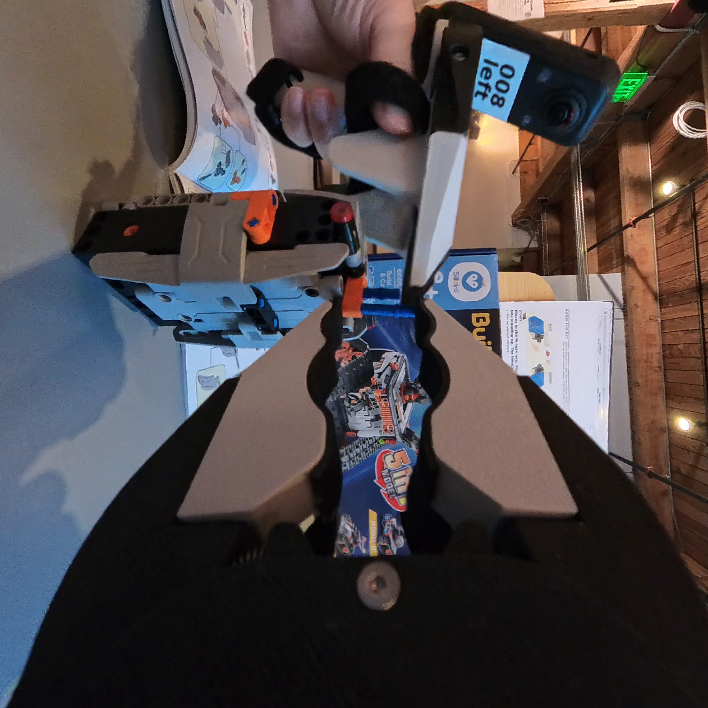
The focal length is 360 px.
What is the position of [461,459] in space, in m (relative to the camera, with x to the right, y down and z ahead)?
(0.022, 0.021, 0.072)

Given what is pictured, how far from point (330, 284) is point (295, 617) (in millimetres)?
111

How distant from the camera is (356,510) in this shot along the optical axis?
1.259ft

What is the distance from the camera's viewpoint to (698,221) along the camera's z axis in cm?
302.8

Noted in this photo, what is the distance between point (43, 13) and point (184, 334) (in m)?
0.131

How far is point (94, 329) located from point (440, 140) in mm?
164

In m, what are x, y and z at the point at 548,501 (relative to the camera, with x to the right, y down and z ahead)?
(0.035, 0.026, 0.064)

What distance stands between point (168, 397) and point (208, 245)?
0.344 feet

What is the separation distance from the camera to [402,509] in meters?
0.373

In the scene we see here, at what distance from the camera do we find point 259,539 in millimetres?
69

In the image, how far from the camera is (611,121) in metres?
3.672

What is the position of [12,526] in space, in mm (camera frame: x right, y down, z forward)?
(-111, 56, 135)

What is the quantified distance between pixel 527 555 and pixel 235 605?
4.4 cm

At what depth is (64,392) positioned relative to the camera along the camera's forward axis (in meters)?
0.151

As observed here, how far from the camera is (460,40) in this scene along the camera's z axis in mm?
143

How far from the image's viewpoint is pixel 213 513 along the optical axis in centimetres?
6.7

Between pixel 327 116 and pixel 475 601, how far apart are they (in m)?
0.208

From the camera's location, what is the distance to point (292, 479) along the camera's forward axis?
7.1cm
